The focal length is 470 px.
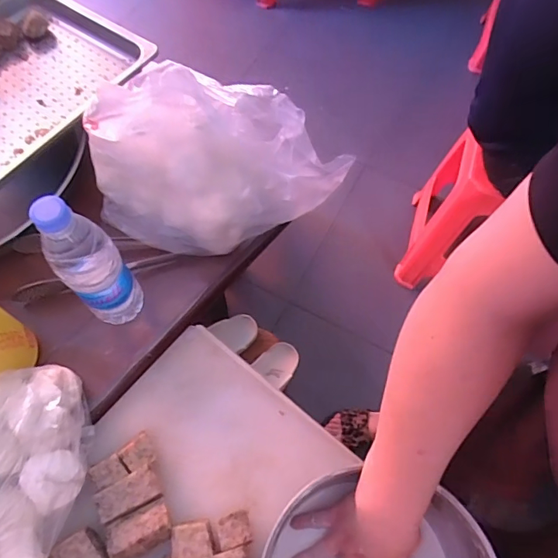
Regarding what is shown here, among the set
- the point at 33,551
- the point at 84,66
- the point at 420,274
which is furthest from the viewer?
the point at 420,274

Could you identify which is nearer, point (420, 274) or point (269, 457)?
point (269, 457)

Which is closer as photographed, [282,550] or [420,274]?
[282,550]

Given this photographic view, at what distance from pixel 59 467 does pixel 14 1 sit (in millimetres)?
710

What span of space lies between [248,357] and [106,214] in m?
0.522

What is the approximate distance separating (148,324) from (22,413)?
17.9cm

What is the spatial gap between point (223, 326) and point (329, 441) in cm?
52.0

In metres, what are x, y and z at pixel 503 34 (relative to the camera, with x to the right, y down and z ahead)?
(0.405, -0.440, 0.840)

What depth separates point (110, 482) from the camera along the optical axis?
0.504 meters

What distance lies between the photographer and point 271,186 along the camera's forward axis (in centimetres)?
52.6

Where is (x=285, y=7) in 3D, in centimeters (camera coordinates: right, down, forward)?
(2.9, -118.4, 203.5)

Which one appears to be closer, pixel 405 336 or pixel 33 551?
pixel 405 336

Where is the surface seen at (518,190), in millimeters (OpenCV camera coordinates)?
(139, -51, 270)

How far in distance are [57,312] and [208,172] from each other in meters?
0.268

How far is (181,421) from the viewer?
1.841ft

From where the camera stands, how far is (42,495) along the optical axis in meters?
0.456

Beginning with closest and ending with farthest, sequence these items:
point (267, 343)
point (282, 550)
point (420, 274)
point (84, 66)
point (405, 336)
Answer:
point (405, 336) < point (282, 550) < point (84, 66) < point (267, 343) < point (420, 274)

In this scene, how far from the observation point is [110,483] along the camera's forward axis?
19.83 inches

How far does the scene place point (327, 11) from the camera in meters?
2.127

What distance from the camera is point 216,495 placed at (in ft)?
1.756

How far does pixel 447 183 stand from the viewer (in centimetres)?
150.1

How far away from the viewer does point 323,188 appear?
61.6 cm

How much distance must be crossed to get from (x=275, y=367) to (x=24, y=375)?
0.606 m
